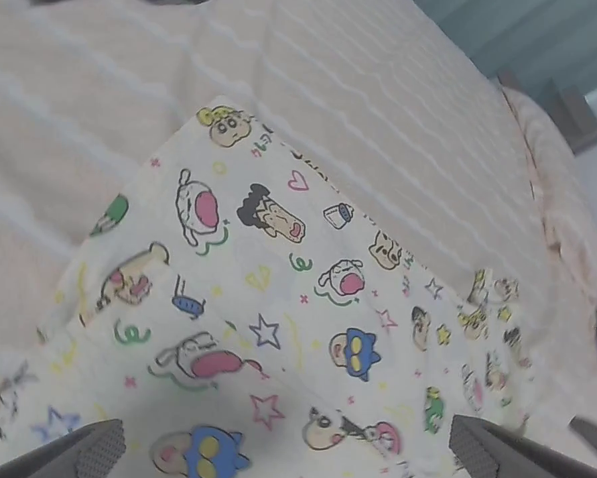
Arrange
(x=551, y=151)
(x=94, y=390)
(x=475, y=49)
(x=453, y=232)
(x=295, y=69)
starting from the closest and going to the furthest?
(x=94, y=390)
(x=295, y=69)
(x=453, y=232)
(x=551, y=151)
(x=475, y=49)

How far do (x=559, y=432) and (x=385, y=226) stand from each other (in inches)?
20.33

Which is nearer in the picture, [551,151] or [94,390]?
[94,390]

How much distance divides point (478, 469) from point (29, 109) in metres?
0.318

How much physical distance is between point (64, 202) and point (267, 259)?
0.151 metres

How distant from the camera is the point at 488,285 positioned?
16.71 inches

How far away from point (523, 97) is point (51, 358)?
1.416 m

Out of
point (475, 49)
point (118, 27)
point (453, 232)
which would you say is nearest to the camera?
point (118, 27)

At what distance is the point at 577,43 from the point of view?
1162 mm

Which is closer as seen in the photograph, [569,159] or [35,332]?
[35,332]

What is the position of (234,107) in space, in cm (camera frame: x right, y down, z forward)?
(-5.8, -12.0, 30.4)

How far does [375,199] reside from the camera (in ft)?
1.279

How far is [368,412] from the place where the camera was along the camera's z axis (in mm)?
267

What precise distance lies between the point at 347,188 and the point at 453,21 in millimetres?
1364

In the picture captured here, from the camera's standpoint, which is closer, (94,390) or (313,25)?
(94,390)

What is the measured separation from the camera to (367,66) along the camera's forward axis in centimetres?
52.7

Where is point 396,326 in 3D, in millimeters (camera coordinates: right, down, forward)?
(93, 82, 317)

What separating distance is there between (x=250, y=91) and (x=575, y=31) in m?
1.636

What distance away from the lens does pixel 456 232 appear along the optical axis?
18.69 inches

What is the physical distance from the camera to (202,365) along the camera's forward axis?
0.201 m

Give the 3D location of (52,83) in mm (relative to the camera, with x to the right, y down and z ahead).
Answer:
(-191, -124, 223)

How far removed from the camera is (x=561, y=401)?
0.513 m

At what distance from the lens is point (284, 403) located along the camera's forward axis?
0.729 feet
